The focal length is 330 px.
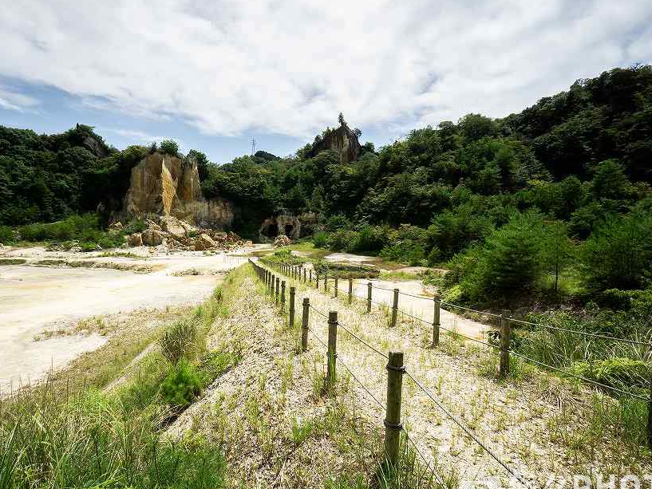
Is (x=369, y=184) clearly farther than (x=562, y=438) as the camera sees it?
Yes

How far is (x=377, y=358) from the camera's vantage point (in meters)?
5.99

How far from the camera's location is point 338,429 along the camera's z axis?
3.64 metres

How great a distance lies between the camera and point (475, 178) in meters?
48.0

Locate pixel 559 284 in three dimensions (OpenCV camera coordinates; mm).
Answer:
(8102, 1417, 12166)

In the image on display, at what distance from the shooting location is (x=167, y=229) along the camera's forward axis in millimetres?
48114

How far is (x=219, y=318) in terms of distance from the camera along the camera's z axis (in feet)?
35.2

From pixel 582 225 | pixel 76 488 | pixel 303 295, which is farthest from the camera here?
pixel 582 225

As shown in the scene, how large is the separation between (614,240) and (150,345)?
45.2ft

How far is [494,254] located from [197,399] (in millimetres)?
11001

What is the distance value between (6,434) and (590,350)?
8742mm

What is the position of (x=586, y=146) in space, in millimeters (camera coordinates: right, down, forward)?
(34676, -13110, 47692)

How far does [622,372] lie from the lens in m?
5.33

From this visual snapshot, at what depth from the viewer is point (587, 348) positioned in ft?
20.1

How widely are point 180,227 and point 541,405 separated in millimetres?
52351

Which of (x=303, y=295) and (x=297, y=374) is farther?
(x=303, y=295)

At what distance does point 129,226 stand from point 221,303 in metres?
44.5

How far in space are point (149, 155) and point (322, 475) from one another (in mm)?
58339

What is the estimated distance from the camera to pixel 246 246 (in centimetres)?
5376

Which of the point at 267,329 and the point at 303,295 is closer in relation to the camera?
the point at 267,329

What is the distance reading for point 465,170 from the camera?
49316mm

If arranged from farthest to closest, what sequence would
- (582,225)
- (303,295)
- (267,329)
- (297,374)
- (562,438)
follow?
(582,225) → (303,295) → (267,329) → (297,374) → (562,438)

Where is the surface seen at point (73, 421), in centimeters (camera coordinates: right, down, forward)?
(-280, 196, 335)
